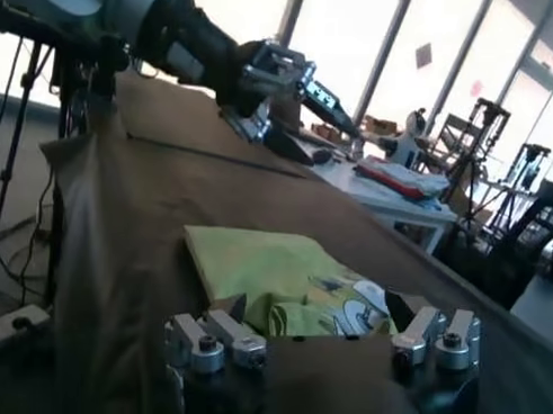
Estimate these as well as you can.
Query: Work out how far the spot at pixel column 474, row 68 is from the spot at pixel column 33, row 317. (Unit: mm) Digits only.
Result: 5937
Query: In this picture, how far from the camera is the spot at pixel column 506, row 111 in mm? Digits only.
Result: 2629
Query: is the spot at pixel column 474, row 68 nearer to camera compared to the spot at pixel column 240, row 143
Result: No
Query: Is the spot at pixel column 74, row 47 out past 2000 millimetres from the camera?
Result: No
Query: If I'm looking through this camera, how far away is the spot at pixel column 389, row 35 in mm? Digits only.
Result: 4505
